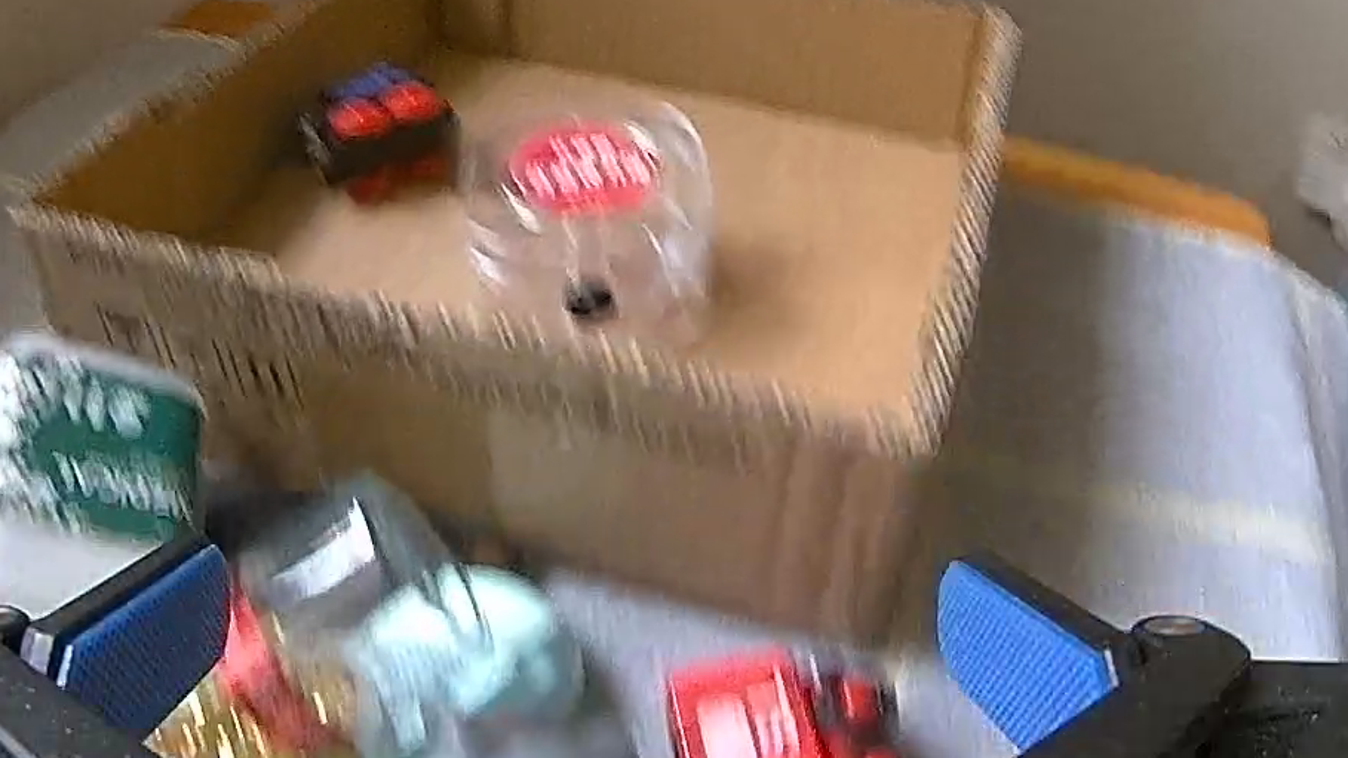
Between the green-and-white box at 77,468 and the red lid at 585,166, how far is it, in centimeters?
Around 17.0cm
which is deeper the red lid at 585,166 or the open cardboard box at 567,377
The red lid
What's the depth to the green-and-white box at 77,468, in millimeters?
Around 251mm
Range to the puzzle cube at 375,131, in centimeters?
Around 37.6cm
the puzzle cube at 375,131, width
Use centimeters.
Around 5.1cm
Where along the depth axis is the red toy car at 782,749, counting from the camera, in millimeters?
Around 218mm
